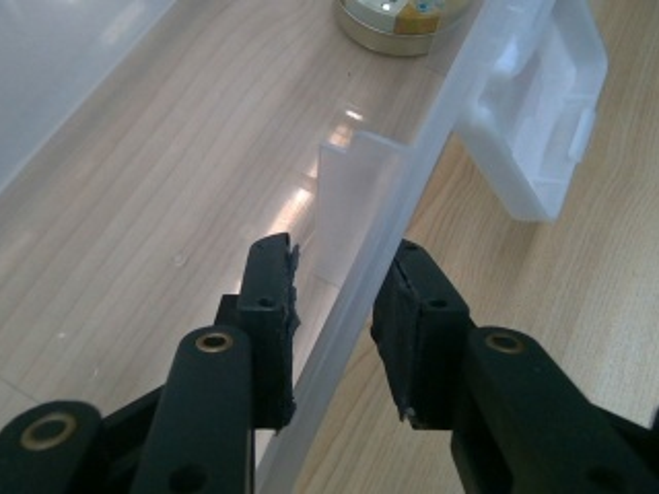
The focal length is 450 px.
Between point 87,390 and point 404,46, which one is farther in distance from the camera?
point 404,46

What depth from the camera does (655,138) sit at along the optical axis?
219mm

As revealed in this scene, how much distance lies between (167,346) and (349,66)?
15.8cm

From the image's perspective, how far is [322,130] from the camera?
210 mm

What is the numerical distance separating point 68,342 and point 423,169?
0.504 feet

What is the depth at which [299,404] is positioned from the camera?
8.0cm

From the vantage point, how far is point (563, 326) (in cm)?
18.4

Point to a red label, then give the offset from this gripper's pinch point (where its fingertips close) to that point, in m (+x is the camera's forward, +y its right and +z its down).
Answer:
[398,21], offset (0.095, 0.032, -0.112)

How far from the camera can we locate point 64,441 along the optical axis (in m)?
0.053

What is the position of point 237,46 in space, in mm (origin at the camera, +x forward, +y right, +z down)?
(225, -47, -103)

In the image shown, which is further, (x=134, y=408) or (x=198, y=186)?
(x=198, y=186)

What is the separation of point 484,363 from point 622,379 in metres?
0.144

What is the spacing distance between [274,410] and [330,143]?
0.498ft

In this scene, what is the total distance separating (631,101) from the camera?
22.6cm

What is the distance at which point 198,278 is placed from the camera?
18.1 cm

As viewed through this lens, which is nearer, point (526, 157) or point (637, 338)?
point (526, 157)

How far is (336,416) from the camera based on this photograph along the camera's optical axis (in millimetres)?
166

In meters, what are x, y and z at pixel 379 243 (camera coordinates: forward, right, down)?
(0.086, 0.009, -0.001)
